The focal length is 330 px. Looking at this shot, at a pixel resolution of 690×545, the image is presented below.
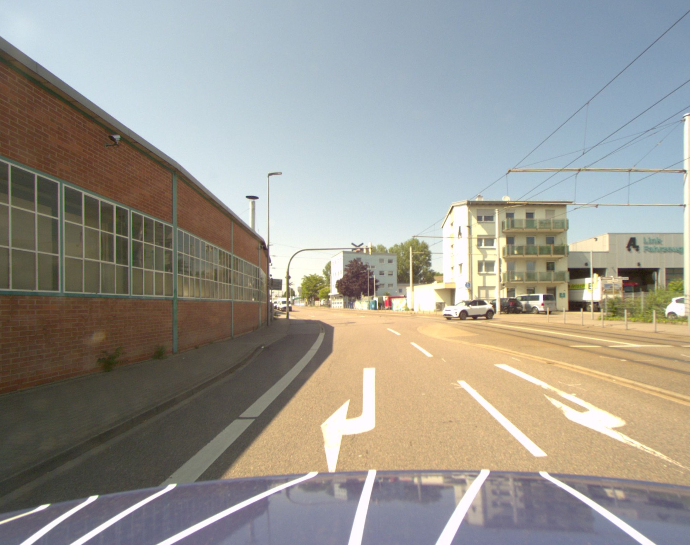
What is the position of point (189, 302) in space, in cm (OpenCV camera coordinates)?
(-465, 96, 1055)

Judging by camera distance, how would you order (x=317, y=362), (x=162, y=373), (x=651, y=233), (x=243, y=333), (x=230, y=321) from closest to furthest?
(x=162, y=373), (x=317, y=362), (x=230, y=321), (x=243, y=333), (x=651, y=233)

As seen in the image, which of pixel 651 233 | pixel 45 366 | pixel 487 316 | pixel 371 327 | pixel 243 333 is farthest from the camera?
pixel 651 233

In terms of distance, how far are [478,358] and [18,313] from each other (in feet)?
31.4

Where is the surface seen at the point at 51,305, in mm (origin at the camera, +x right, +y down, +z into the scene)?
(-4971, 599, 6152)

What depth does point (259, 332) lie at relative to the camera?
18.4 m

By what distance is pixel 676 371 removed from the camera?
6247 millimetres

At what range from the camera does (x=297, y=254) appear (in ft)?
101

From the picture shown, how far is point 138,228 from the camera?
332 inches

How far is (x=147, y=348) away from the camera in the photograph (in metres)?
8.44

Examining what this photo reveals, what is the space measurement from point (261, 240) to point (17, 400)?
1472 cm

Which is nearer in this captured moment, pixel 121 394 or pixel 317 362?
pixel 121 394

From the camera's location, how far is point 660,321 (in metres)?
14.9

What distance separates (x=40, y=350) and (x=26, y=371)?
1.24 feet

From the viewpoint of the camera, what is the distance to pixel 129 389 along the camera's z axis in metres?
6.37

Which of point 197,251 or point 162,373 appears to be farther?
point 197,251

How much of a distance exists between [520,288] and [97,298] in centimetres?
3600

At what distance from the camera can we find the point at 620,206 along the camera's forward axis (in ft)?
47.7

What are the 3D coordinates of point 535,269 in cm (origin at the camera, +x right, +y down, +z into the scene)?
(2087, -24, 3488)

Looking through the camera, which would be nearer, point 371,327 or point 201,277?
point 201,277

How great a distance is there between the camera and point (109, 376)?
23.4 ft

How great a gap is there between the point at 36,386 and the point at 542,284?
1531 inches

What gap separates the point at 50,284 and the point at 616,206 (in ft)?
64.1
